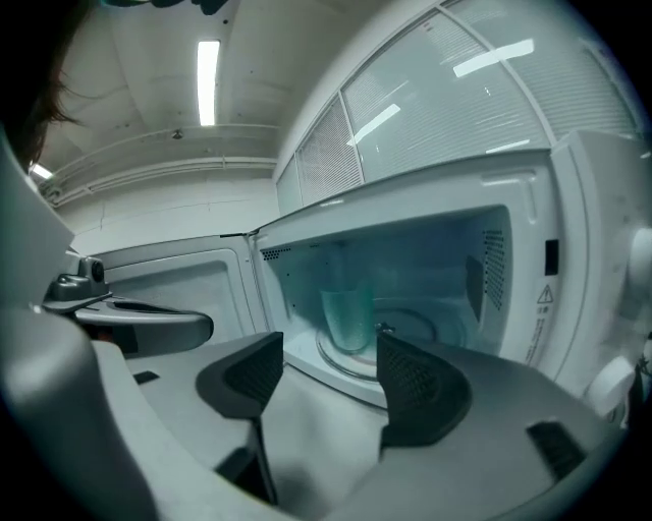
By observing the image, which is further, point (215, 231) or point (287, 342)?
point (215, 231)

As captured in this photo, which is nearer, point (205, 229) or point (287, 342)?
point (287, 342)

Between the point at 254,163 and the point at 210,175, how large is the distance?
3.013 feet

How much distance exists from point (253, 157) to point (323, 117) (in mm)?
1869

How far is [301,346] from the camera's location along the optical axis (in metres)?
0.24

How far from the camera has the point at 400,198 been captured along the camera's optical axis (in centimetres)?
10.0

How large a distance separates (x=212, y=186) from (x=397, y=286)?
3391 millimetres

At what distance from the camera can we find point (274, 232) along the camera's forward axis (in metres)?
0.20

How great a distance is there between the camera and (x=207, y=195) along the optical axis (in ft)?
7.63

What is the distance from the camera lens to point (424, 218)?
96mm

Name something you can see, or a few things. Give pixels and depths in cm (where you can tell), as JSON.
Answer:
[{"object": "translucent greenish cup", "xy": [348, 319], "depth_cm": 19.5}, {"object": "glass turntable", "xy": [408, 337]}]

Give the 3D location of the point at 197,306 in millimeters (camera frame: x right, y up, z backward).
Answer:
(-182, -68, -174)

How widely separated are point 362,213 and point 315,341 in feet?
0.78

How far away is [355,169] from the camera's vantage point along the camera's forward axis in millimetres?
1084

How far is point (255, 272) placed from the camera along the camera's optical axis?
230mm

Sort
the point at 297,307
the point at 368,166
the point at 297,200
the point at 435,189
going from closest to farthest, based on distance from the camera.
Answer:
the point at 435,189 → the point at 297,307 → the point at 368,166 → the point at 297,200

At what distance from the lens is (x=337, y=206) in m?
0.13

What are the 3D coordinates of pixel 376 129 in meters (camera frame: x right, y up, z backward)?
(0.340, 0.876, -0.834)
